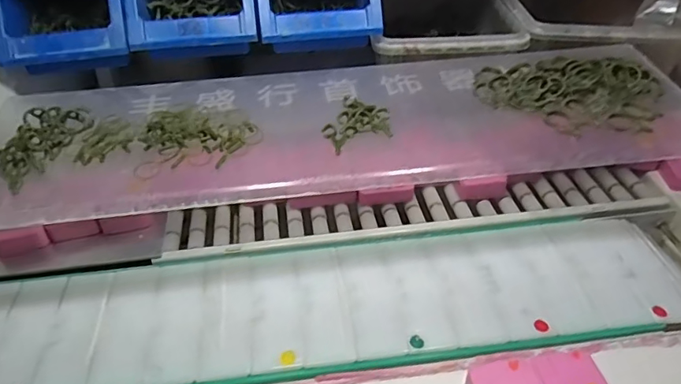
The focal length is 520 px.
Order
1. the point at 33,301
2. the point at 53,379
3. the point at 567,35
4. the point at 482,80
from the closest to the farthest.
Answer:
the point at 53,379
the point at 33,301
the point at 482,80
the point at 567,35

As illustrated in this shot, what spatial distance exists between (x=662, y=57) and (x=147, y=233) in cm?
61.2

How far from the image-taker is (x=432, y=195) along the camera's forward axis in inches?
20.89

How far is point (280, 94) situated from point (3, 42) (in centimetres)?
27.2

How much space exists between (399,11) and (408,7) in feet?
0.044

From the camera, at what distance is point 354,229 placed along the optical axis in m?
0.496

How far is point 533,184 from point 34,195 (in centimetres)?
45.9

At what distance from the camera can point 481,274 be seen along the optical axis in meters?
0.433

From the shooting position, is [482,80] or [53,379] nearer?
[53,379]

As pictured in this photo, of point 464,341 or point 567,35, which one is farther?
point 567,35

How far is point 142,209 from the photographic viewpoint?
37.8cm

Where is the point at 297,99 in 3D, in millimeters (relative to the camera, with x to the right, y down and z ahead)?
(-40, -85, 471)

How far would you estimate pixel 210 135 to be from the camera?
42.4 cm

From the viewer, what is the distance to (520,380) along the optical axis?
1.154 feet

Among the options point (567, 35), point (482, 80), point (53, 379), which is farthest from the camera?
point (567, 35)

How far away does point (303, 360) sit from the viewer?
0.376 m

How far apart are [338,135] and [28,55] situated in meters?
0.316

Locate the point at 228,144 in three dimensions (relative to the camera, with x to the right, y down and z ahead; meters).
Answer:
(-0.091, -0.039, 0.418)

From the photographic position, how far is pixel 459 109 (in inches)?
17.94

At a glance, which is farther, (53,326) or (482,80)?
(482,80)

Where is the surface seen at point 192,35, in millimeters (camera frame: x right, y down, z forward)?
(-144, -152, 497)

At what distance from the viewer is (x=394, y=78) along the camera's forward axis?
498mm

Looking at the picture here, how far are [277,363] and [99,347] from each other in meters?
0.134
